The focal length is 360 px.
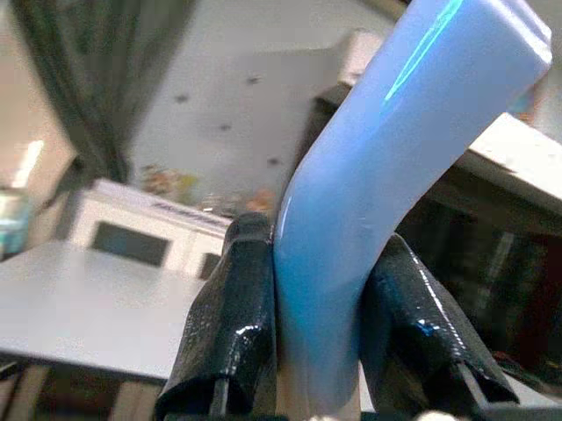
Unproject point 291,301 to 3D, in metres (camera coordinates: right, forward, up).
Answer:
(0.002, 0.069, -0.018)

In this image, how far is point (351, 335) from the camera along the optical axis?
0.073 meters

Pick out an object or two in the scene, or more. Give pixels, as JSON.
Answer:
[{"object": "dustpan handle", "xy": [386, 159]}]

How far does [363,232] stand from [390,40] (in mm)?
35

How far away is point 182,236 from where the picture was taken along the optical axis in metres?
1.029

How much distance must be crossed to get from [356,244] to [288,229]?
13 millimetres

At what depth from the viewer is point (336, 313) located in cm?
7.0

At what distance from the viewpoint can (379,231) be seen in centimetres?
6.6

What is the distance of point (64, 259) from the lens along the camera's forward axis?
86.0 cm

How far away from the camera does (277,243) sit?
6.9 centimetres

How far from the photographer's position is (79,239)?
0.956m

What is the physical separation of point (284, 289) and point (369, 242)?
0.019 meters

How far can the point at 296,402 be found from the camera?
75 mm

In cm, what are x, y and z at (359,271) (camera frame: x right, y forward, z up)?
(1.5, 6.8, -1.2)
